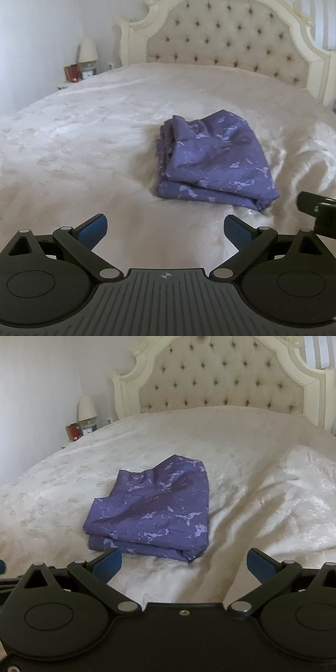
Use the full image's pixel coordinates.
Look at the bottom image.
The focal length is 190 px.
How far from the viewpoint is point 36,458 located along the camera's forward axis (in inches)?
55.39

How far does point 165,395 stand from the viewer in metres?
1.34

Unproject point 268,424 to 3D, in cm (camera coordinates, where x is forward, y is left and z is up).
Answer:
(84.9, -51.6, 42.6)

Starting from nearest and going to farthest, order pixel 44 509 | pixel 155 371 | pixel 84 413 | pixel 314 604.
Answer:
pixel 314 604, pixel 44 509, pixel 155 371, pixel 84 413

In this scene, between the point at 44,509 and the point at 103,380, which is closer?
the point at 44,509

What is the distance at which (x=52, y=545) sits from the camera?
392 mm

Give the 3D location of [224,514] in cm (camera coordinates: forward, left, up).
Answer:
(37.5, -11.3, -2.1)

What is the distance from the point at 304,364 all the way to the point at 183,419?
2.979 feet

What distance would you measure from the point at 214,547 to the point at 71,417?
1950 millimetres

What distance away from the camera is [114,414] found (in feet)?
5.45

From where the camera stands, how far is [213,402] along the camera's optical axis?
1205 mm

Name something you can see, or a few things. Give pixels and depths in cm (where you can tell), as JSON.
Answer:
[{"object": "purple patterned cloth", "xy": [154, 508]}, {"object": "white bedspread", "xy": [274, 480]}, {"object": "tufted cream headboard", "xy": [222, 377], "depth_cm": 106.1}]

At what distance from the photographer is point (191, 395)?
124.8cm

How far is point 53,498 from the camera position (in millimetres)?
569

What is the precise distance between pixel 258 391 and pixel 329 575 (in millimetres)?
1306

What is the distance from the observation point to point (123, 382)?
1.42 m

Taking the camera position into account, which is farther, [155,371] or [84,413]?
[84,413]

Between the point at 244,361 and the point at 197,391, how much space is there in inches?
16.35
